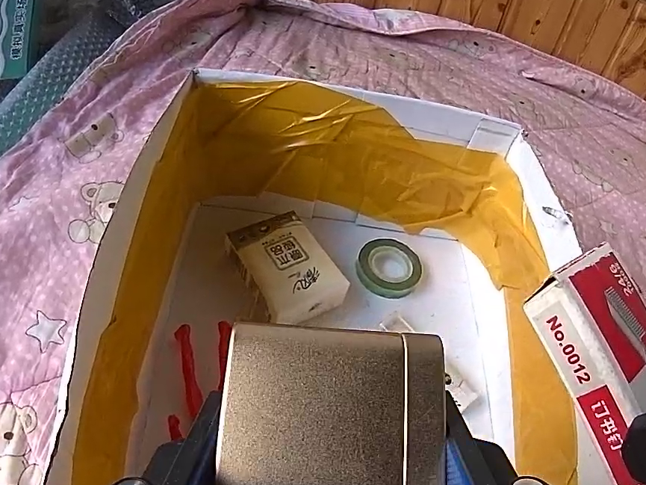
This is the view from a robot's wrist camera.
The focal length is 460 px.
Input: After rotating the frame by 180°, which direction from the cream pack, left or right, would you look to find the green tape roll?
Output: left
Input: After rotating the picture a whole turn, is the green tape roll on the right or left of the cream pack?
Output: right
